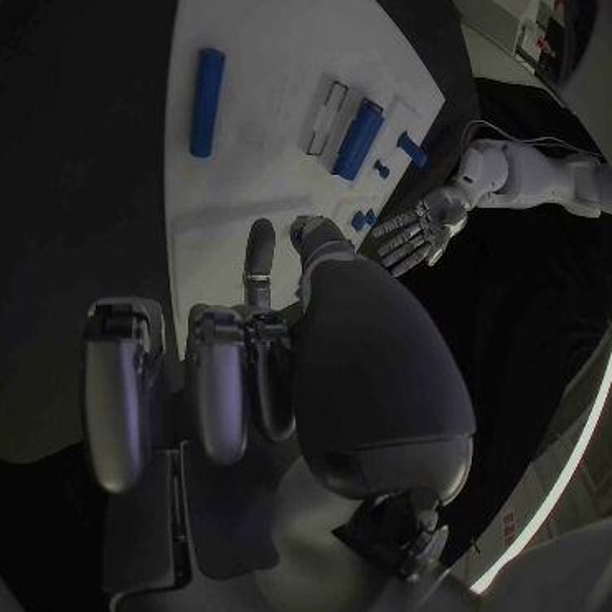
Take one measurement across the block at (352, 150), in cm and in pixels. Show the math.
Actual size: about 6.4 cm
Edges: (340, 176), (375, 105)
Size in the image = sqrt((375 - 340)^2 + (176 - 105)^2) = 79 px
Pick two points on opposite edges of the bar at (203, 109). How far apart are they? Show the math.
Actual size: about 5.2 cm
Edges: (197, 157), (213, 48)
Size in the image = sqrt((213 - 197)^2 + (157 - 48)^2) = 110 px
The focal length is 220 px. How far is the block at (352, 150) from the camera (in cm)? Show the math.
Depth = focal length * actual size / size in the image = 220 * 6.4 / 79 = 17.8 cm
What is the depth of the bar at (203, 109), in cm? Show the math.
Depth = focal length * actual size / size in the image = 220 * 5.2 / 110 = 10.4 cm
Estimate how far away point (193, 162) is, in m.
0.14
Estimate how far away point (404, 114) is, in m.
0.23
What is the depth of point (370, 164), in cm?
26.5
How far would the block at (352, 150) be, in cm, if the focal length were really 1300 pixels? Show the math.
Depth = focal length * actual size / size in the image = 1300 * 6.4 / 79 = 105.3 cm
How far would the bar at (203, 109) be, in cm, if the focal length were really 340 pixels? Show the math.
Depth = focal length * actual size / size in the image = 340 * 5.2 / 110 = 16.1 cm
